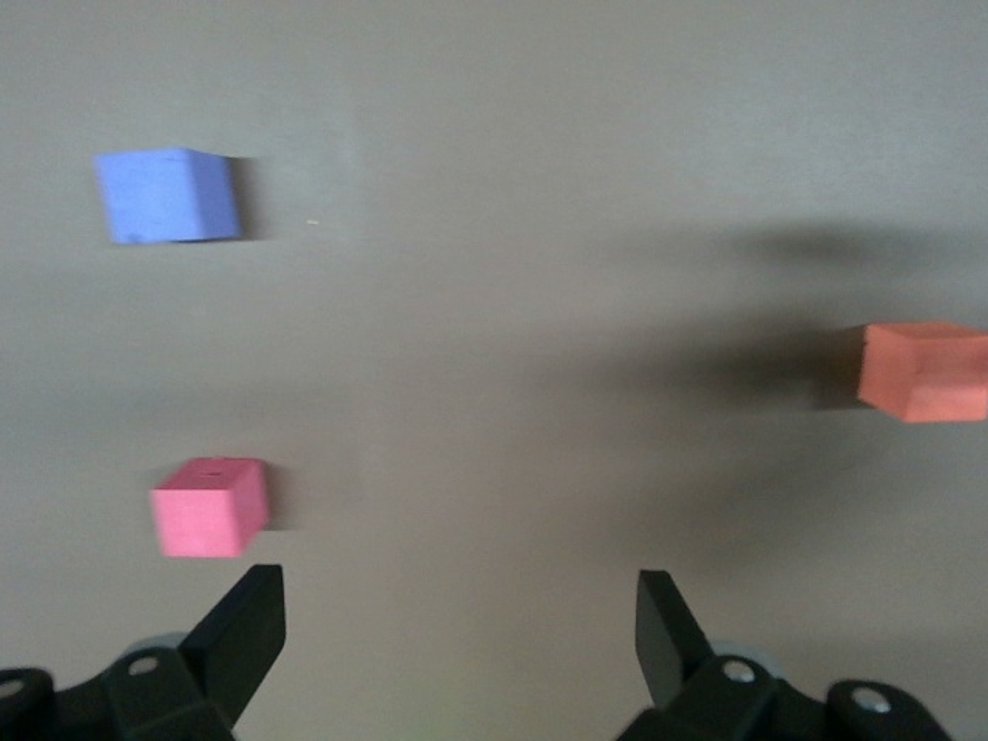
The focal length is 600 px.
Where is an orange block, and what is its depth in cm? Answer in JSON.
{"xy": [923, 369], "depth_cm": 42.1}
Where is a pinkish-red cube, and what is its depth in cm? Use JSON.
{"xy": [210, 505], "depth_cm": 46.0}
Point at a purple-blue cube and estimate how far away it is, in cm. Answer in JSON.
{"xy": [162, 193], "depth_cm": 39.6}
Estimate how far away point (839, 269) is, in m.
0.46
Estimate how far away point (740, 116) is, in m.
0.43
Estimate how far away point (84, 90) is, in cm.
43.2
